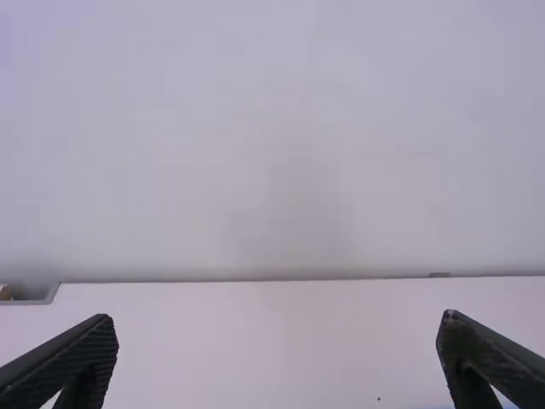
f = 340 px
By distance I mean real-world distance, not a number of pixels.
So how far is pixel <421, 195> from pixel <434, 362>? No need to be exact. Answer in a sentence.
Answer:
The vector from pixel <421, 195> to pixel <434, 362> has a length of 20 cm.
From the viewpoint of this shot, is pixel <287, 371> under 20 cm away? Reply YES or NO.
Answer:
NO
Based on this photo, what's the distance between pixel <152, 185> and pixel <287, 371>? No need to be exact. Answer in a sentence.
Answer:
As the crow flies, pixel <152, 185> to pixel <287, 371> is 26 cm.
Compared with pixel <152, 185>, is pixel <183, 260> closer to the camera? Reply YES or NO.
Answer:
NO
